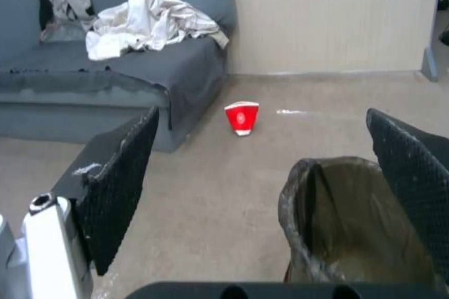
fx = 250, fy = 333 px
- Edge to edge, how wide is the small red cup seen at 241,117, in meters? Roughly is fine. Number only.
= 0.13
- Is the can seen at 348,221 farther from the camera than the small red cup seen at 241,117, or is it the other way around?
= small red cup
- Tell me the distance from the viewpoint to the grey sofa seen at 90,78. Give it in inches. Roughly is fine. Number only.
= 41
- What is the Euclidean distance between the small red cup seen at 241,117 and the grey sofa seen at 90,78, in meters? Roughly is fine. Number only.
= 0.64
